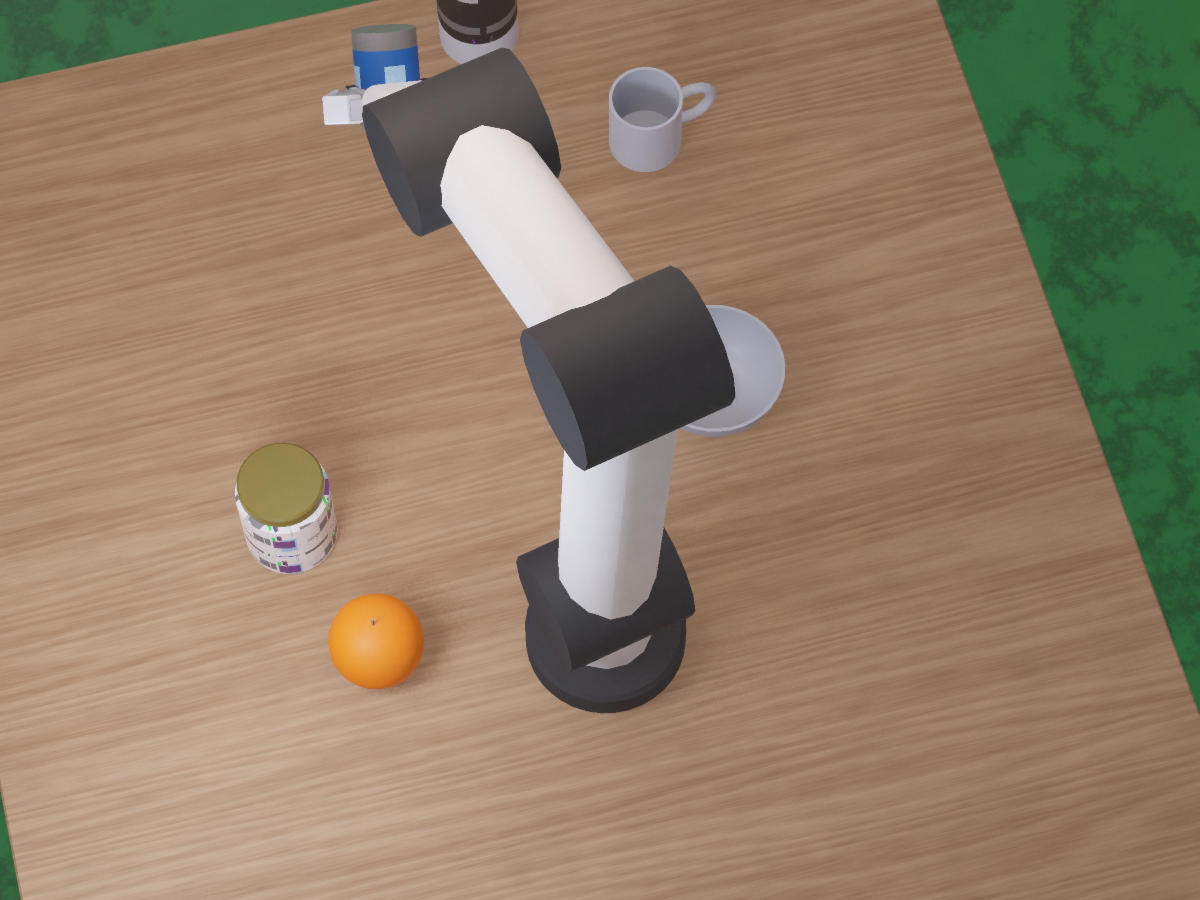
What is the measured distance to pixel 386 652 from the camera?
2.64m

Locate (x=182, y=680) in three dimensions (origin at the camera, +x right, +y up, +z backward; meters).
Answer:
(-0.365, -0.201, -2.701)

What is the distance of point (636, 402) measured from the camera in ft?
6.96

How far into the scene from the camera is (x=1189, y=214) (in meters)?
3.85

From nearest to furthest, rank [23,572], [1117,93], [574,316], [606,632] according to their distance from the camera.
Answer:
[574,316] → [606,632] → [23,572] → [1117,93]

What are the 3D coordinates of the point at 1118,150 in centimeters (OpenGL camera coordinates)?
(65.2, 37.7, -388.9)

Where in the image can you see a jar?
[286,508]

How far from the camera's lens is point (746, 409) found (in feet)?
9.20

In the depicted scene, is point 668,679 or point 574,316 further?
point 668,679

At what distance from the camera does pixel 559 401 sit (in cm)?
213.9

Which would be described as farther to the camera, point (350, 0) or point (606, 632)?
point (350, 0)

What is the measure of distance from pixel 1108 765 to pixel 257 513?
76.3 centimetres

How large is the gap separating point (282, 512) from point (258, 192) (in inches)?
15.79

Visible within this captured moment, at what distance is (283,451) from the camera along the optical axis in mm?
2672

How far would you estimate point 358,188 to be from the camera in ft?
9.56

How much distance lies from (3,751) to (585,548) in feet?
1.95

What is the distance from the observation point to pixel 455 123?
228.1 centimetres

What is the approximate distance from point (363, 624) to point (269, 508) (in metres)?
0.13
